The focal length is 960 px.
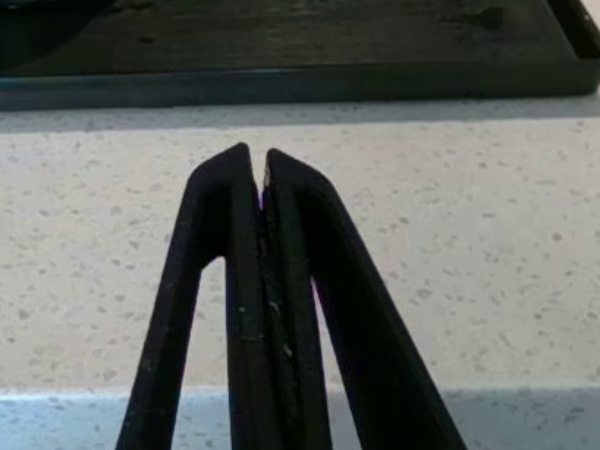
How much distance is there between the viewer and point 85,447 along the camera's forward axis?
0.29 m

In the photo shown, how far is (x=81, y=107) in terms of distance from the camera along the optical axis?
1.232ft

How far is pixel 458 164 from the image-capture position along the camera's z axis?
1.202ft

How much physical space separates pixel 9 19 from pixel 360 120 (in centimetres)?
16.6

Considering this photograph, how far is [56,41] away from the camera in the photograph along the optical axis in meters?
0.41

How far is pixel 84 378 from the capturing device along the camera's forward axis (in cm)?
28.4

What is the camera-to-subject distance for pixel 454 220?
1.127ft

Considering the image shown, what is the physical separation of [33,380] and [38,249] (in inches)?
2.23

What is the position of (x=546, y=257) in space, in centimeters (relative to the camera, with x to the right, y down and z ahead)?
(8.1, 1.1, 33.4)

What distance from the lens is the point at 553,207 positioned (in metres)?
0.35

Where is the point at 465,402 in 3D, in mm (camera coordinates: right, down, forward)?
(48, 53, 293)

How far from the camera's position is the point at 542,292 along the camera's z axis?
0.32 metres

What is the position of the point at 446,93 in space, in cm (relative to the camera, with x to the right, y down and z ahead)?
(5.6, -5.2, 39.1)

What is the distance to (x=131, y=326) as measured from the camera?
0.30 metres
